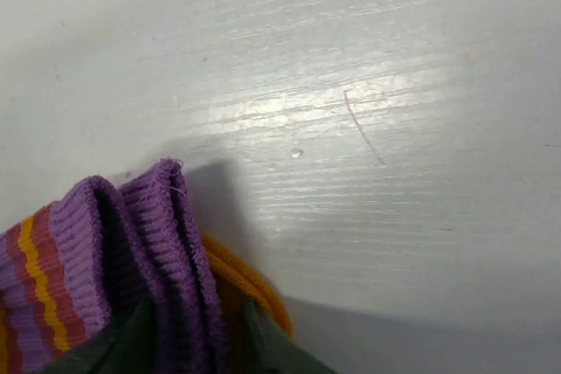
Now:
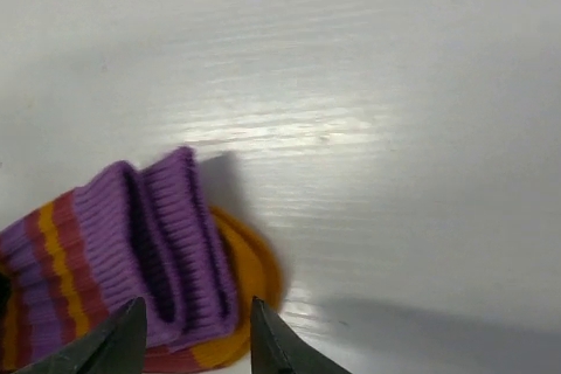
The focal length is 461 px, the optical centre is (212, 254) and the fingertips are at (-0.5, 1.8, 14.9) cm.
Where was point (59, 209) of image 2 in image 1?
[37, 227]
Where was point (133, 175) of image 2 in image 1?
[110, 194]
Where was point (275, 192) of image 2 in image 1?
[272, 203]
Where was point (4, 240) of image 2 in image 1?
out of view
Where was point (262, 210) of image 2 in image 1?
[258, 226]
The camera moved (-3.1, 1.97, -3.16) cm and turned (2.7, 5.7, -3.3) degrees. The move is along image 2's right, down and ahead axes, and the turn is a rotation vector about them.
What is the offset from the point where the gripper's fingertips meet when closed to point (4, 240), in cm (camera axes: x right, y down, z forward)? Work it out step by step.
In image 1: out of view, so can't triangulate
Estimated depth ≈ 23.3 cm
Right of the camera = (x − centre x) × depth / focal length = (4 − 212) × 23.3 / 461 = -10.5 cm
Down from the camera = (y − centre y) × depth / focal length = (240 − 254) × 23.3 / 461 = -0.7 cm
From the fingertips = (right, down, depth) − fingertips = (-10.5, -0.7, 23.3) − (-0.5, 1.8, 14.9) = (-10.0, -2.5, 8.4) cm
Would closing now pinch that exact spot? no
